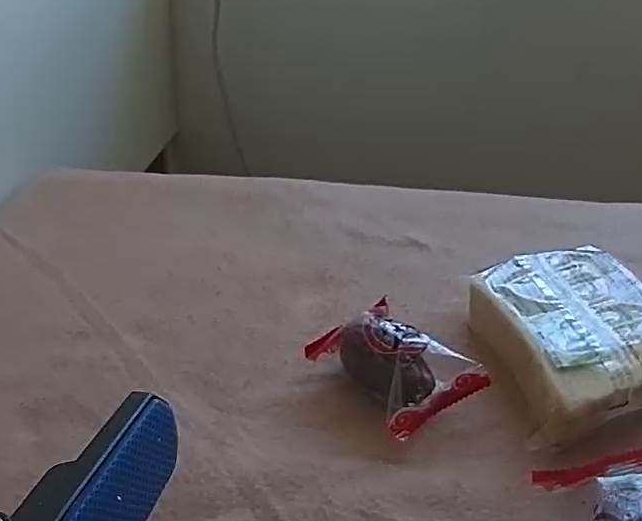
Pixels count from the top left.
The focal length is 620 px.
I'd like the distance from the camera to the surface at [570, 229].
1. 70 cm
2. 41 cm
2.
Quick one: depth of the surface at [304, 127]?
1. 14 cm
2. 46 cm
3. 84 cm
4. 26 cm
3.
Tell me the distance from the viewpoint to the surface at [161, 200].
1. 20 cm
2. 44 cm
2.
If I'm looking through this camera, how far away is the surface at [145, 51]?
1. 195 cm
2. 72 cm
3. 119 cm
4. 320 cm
2.
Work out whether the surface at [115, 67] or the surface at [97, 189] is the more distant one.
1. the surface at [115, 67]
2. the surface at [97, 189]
1.
